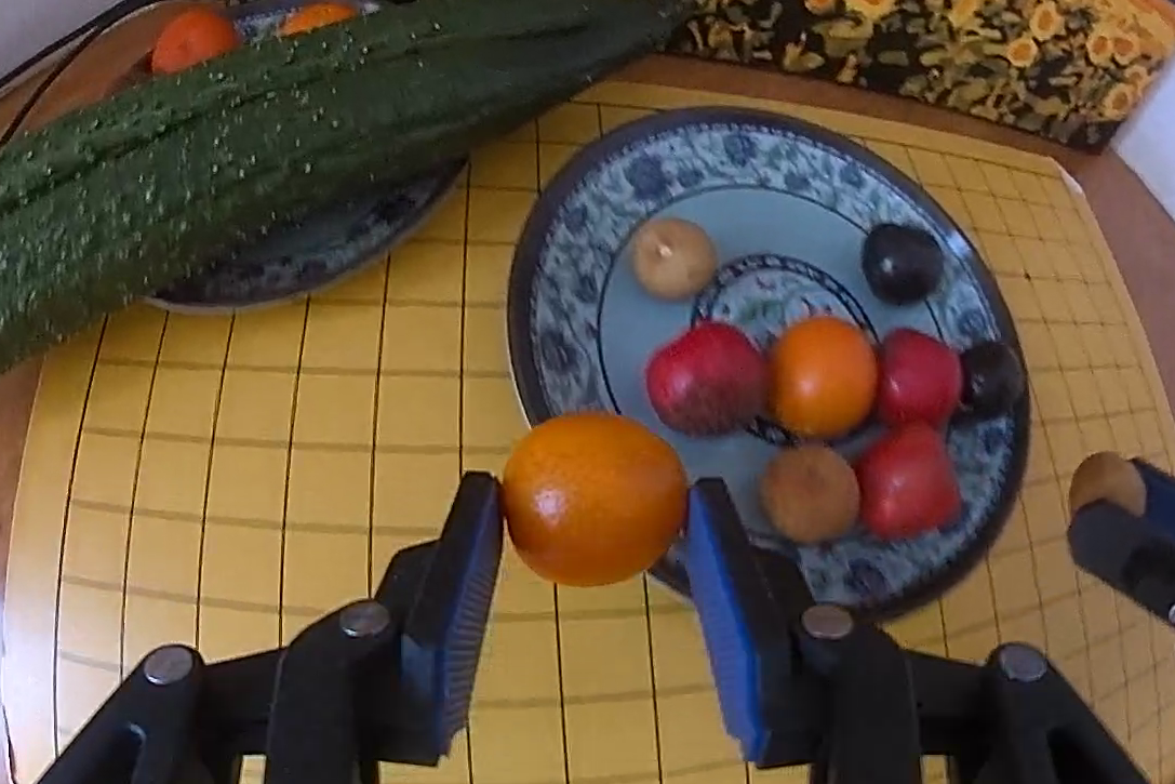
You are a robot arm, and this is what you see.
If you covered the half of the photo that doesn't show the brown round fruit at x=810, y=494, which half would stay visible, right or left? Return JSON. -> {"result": "right"}
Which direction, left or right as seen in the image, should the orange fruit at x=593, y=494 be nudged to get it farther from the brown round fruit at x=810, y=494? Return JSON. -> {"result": "left"}
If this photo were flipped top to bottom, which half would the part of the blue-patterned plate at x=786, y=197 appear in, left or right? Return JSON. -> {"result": "right"}
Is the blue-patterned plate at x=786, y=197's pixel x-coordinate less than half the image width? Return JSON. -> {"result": "no"}
